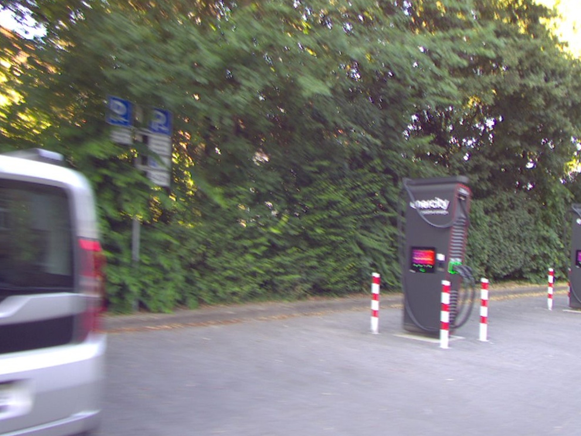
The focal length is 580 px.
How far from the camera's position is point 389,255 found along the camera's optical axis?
45.6ft

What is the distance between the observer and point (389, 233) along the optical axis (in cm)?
1371

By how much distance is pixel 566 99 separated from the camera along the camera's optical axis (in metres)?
17.0

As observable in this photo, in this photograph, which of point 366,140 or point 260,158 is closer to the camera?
point 260,158

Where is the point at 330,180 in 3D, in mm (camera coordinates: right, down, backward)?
(832, -760, -12355)

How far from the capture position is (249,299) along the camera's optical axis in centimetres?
1090

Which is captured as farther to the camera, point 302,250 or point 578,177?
point 578,177

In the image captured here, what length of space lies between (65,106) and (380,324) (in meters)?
5.96

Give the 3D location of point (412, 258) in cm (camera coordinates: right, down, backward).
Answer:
(187, 61, -919)

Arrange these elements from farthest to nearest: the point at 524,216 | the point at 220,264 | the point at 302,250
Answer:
1. the point at 524,216
2. the point at 302,250
3. the point at 220,264

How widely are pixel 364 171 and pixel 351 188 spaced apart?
0.81m

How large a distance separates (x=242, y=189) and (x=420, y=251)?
3.42 m

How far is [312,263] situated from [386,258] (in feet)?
6.96

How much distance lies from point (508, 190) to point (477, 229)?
83.6 inches

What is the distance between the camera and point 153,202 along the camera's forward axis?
32.9 feet

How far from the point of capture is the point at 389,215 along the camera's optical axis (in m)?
14.0

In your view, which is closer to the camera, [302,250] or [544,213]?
[302,250]

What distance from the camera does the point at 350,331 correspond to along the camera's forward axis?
348 inches

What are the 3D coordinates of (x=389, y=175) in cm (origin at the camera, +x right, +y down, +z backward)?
(235, -96, -1423)

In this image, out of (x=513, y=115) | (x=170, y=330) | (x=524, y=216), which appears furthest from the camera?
(x=524, y=216)

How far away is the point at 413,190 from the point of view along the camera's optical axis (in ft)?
30.0

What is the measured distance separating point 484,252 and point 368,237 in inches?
242

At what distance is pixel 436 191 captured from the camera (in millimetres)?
8911
